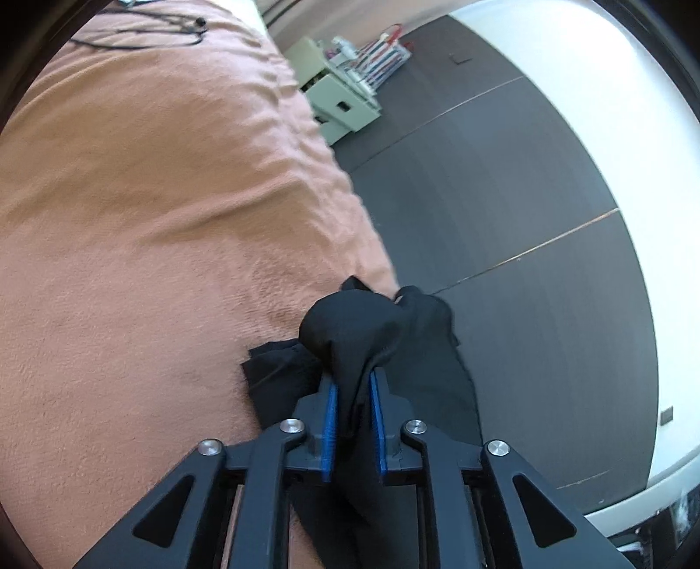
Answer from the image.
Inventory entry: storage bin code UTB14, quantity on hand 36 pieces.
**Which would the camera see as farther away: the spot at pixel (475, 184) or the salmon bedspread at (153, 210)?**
spot at pixel (475, 184)

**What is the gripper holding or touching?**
The gripper is pinching a piece of black fabric between its jaws.

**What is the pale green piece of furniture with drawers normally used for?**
Storing things

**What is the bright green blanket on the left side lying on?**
The blanket on the left isn't bright green; it is a salmon or peach colour.

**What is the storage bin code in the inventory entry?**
The storage bin code is UTB14.

